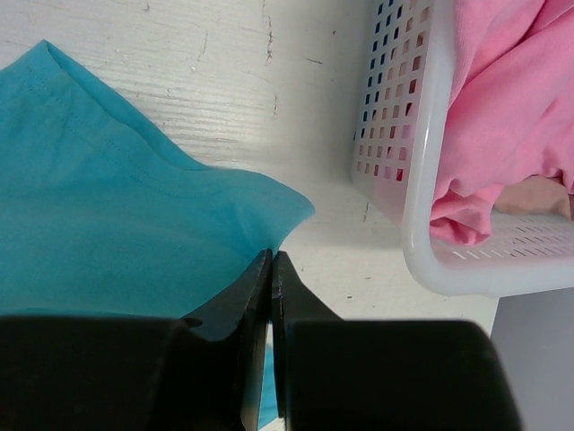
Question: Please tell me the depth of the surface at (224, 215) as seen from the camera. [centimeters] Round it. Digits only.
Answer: 20

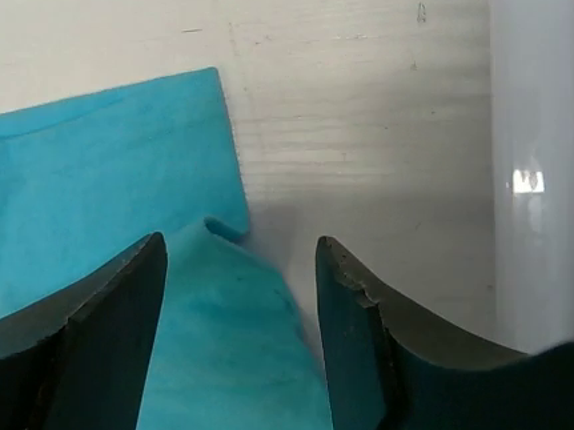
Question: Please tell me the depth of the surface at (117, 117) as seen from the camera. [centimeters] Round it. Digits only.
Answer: 21

